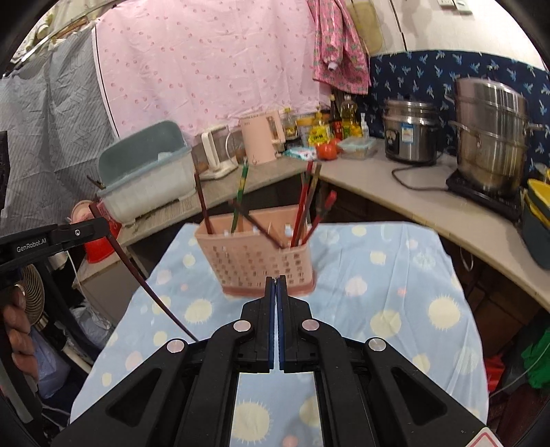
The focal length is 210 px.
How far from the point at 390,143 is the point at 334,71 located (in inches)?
22.88

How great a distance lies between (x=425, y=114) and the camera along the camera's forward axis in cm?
56.7

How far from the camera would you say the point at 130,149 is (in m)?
0.705

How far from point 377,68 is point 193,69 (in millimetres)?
941

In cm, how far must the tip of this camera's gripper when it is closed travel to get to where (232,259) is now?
23.6

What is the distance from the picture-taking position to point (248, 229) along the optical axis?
0.389m

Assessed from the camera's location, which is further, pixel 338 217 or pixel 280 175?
pixel 338 217

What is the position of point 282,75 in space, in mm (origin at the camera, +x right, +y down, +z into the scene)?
(30, -851, 941)

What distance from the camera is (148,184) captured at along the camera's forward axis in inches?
25.60

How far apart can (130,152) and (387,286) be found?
101.5 centimetres

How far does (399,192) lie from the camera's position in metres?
0.554

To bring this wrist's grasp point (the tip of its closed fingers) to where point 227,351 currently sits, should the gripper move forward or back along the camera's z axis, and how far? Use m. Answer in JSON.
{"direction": "back", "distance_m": 0.067}

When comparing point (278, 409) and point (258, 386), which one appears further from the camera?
point (258, 386)

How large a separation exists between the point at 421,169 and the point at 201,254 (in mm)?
835

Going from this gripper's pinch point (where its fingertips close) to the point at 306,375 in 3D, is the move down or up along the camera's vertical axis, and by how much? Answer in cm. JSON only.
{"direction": "down", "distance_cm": 16.7}

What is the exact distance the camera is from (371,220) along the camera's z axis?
784mm

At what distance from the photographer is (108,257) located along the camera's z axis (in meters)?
0.690

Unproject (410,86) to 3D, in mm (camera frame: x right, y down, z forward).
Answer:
(657, -710, 709)

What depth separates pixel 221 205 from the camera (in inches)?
29.93

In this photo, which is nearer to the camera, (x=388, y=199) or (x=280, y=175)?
(x=388, y=199)

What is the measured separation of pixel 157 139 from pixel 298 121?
0.701 meters

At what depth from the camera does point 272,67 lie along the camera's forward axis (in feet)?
2.921

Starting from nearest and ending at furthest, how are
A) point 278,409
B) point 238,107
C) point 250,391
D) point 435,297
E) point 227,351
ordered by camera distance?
point 227,351
point 278,409
point 250,391
point 435,297
point 238,107

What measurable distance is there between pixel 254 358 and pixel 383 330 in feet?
0.947

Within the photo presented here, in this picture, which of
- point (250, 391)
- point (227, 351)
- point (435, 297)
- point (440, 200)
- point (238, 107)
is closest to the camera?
point (227, 351)

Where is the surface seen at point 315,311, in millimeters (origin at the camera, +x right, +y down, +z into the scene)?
(66, 135, 340)

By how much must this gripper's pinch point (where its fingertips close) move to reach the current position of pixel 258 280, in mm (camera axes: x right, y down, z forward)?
(-33, 50, 242)
